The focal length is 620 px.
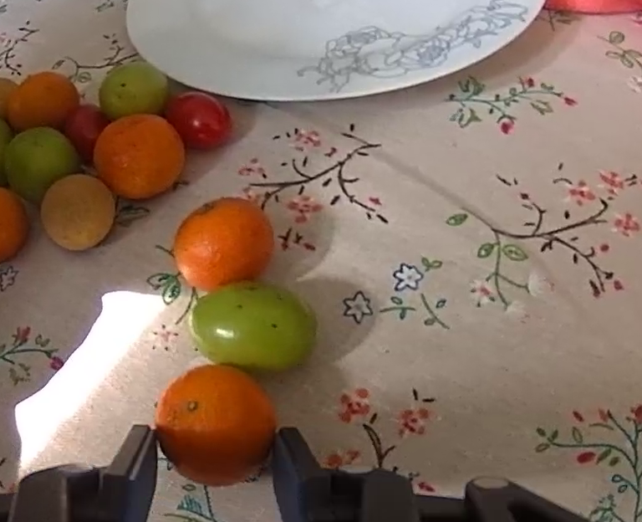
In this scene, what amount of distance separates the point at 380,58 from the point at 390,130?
0.098 ft

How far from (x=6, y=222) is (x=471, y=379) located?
172 mm

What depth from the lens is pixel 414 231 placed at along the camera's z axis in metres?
0.21

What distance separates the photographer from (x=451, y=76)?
0.831ft

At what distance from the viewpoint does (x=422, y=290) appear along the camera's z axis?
7.81 inches

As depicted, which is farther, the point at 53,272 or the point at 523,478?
the point at 53,272

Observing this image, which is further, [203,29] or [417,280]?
[203,29]

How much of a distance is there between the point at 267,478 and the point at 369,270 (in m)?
0.07

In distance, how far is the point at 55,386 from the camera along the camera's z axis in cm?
18.9

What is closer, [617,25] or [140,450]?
[140,450]

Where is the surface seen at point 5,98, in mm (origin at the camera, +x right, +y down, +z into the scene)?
(-137, -75, 245)

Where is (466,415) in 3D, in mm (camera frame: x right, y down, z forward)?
(44, 44, 176)

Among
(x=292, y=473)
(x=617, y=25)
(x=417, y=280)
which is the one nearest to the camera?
(x=292, y=473)

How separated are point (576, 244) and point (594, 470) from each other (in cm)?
7.7

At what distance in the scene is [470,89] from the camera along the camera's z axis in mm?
248

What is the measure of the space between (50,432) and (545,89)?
0.23m

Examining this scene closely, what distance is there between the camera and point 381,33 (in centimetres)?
25.8

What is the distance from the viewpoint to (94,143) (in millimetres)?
230

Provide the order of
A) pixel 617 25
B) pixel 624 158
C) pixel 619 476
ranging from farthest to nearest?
pixel 617 25, pixel 624 158, pixel 619 476

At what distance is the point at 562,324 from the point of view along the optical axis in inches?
7.39

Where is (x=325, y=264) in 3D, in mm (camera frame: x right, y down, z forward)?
(2, 1, 206)

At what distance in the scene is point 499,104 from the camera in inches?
9.55

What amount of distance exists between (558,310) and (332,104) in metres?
0.12
